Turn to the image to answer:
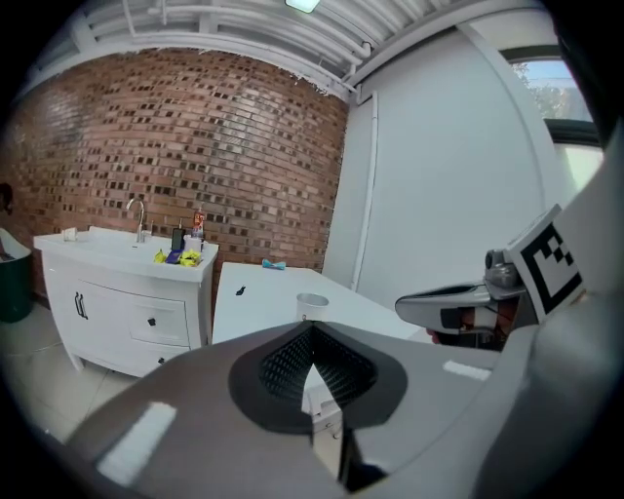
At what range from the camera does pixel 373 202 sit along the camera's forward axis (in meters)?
0.887

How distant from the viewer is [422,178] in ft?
2.027

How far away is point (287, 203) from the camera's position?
1048 millimetres

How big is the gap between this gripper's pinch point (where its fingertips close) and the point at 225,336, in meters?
0.259

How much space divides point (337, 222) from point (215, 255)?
0.916m

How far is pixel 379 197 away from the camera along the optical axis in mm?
850

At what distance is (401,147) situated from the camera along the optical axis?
720 millimetres

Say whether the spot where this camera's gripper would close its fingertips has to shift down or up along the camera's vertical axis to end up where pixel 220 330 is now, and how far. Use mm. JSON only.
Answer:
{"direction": "down", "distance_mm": 123}

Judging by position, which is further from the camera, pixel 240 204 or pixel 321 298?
pixel 240 204

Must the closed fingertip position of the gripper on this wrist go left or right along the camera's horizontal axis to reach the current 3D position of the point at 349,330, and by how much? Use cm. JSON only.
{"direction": "right", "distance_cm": 1.8}

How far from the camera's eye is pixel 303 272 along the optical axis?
0.931 meters

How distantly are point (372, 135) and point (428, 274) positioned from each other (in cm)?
99.7

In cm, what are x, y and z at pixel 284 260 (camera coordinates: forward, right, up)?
(110.2, -20.9, -9.8)

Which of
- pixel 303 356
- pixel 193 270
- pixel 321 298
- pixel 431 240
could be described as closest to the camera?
pixel 303 356

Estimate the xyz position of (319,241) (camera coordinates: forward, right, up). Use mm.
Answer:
(1225, 64, 56)

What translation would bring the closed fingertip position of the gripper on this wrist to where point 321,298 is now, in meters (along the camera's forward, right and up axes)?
(0.230, 0.015, -0.069)

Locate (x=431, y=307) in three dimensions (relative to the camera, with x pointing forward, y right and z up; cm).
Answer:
(10.3, 10.5, -5.2)

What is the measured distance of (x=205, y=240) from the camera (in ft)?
2.707

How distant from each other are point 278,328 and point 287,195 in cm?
105.7

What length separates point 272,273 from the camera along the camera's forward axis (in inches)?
30.43

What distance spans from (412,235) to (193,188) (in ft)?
4.246

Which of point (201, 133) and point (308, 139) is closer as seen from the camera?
point (201, 133)

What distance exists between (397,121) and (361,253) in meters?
0.958

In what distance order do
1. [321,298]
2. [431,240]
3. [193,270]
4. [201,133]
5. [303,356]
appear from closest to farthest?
[303,356] → [321,298] → [193,270] → [431,240] → [201,133]

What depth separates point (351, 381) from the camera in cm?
6.4

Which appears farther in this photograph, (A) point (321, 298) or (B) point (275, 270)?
(B) point (275, 270)

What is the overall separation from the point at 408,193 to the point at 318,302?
751mm
